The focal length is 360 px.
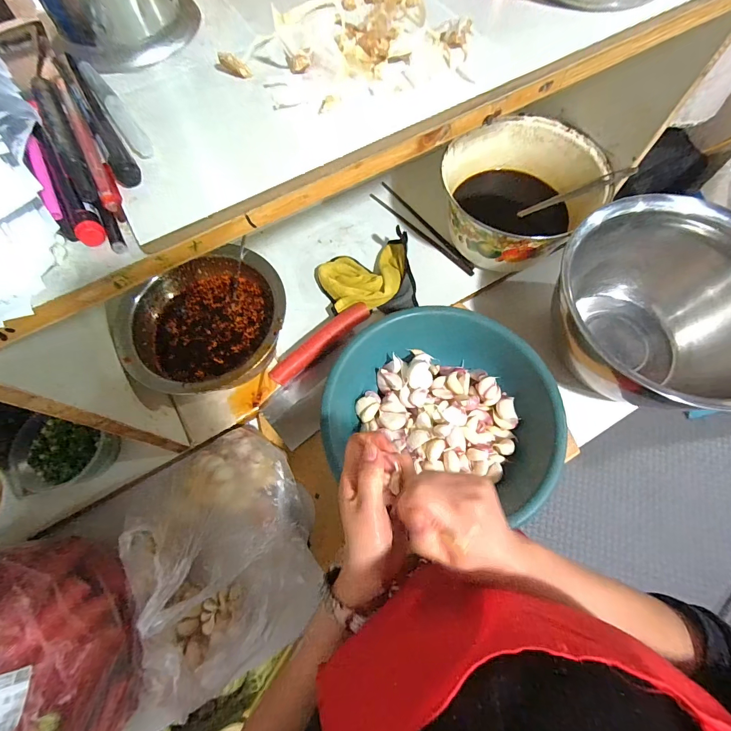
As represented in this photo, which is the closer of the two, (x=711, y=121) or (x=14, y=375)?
(x=14, y=375)

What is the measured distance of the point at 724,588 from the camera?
3.964 ft

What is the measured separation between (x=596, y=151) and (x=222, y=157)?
21.50 inches

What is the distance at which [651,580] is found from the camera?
4.014 ft

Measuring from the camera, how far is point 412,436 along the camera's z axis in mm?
471

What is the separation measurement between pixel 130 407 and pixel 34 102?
0.940 ft

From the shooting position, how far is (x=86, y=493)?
506mm

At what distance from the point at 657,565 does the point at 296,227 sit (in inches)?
62.40

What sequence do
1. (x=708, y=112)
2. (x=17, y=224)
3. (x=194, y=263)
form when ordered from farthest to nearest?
1. (x=708, y=112)
2. (x=194, y=263)
3. (x=17, y=224)

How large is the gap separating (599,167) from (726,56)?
0.915m

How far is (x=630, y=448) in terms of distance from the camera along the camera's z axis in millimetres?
1408

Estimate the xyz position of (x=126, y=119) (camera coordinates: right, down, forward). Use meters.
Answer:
(-0.167, -0.172, 0.253)

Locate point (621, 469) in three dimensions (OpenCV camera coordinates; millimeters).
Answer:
(982, 398, 1386)

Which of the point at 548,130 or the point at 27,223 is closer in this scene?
the point at 27,223

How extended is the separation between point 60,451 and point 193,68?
47.6cm

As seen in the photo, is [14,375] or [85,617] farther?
[85,617]

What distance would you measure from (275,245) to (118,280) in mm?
439

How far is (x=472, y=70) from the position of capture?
26.9 cm

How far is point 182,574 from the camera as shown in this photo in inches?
12.79

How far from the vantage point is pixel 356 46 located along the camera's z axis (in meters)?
0.269

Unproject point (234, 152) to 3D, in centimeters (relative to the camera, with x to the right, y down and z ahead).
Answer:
(-9.1, -14.7, 25.0)

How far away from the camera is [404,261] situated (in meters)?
0.588

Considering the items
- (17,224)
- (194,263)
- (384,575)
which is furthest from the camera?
(194,263)
